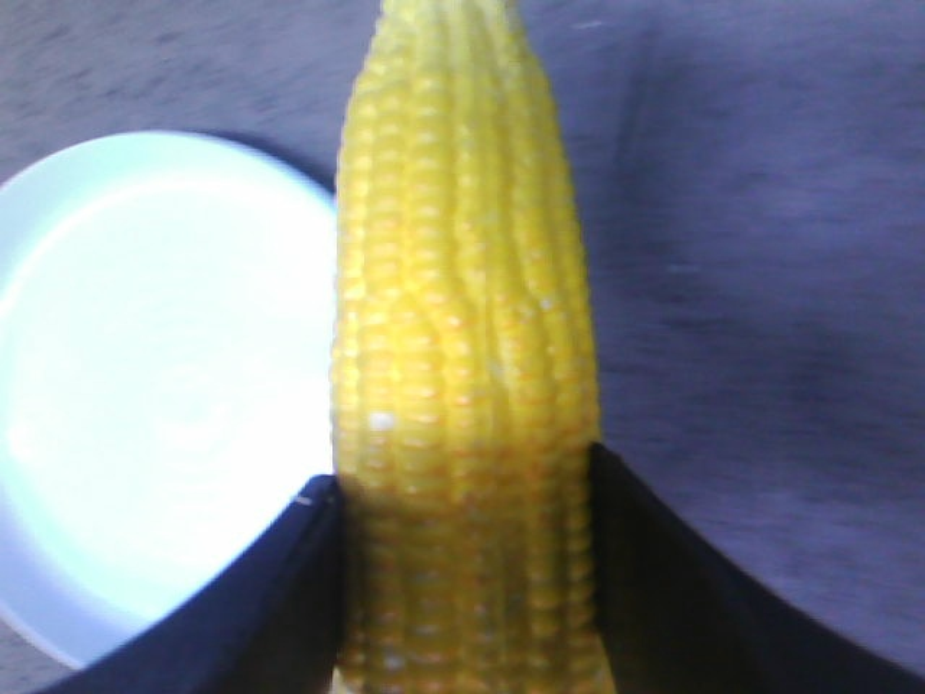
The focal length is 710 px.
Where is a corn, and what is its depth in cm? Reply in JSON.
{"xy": [464, 376], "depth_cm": 10.1}
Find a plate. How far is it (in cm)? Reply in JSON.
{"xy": [168, 256], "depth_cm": 24.7}
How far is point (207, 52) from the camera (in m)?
0.248
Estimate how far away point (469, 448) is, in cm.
9.9
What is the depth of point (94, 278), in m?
0.253
